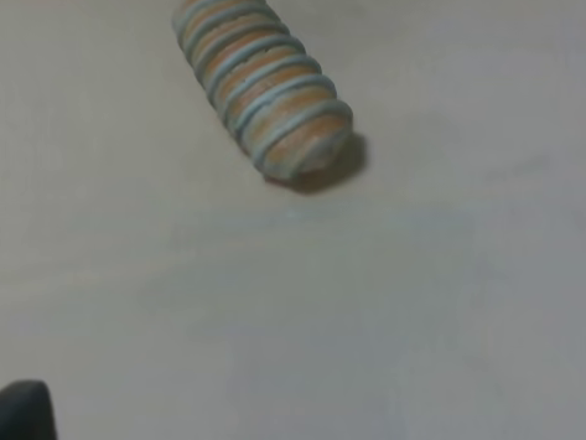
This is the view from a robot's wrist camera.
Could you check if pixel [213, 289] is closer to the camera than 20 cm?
No.

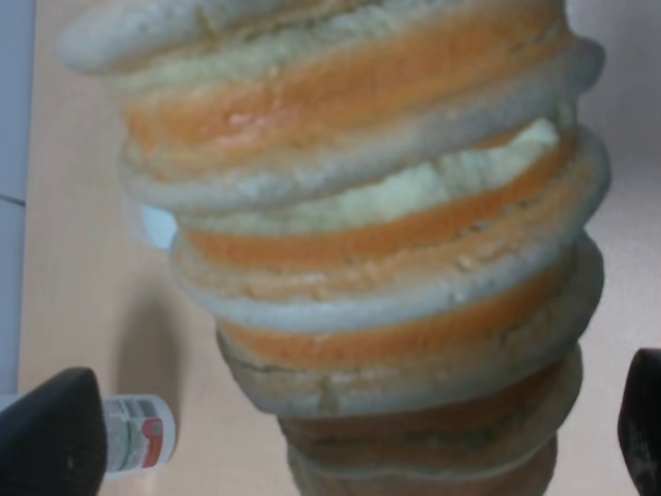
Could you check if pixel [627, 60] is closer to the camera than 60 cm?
Yes.

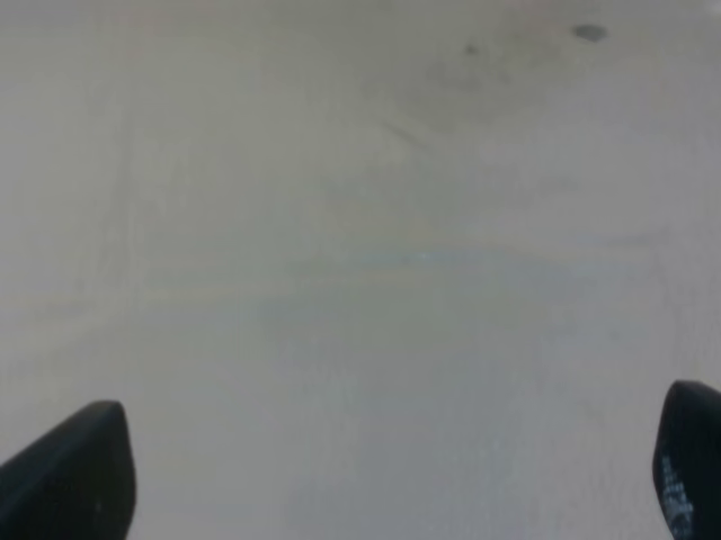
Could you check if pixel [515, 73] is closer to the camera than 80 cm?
Yes.

